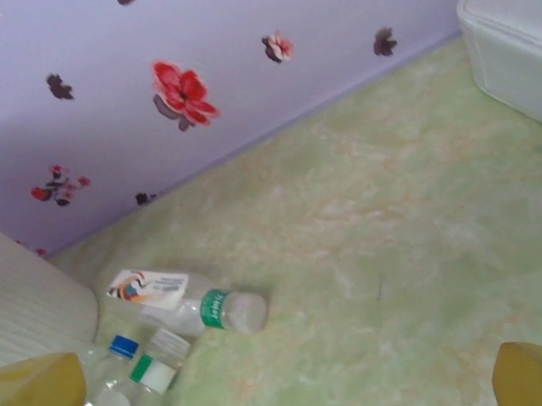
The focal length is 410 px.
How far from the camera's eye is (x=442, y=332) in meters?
0.323

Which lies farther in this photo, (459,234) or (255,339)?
(255,339)

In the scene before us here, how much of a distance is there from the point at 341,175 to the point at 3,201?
62.5cm

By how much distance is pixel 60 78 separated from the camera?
585mm

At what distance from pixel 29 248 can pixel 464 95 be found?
0.833m

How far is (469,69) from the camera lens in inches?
18.61

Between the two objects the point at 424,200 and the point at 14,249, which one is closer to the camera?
the point at 424,200

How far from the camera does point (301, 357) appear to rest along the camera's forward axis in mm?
380

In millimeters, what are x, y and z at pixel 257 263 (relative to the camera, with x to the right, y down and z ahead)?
(-16, 71, 483)

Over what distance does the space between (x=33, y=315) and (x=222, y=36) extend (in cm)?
43.0

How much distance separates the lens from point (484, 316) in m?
0.312

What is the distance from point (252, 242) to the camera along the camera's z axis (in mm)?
509

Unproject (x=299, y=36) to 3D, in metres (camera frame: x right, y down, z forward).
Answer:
(0.039, -0.224, 0.552)

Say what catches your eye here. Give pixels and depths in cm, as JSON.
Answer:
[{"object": "green-ringed bottle", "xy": [187, 303], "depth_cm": 43.3}]

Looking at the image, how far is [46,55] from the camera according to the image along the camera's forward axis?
0.560 metres

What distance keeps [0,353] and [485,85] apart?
61.5 centimetres

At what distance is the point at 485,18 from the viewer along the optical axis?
0.369 meters

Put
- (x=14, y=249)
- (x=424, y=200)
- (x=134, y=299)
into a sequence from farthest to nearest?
1. (x=14, y=249)
2. (x=134, y=299)
3. (x=424, y=200)
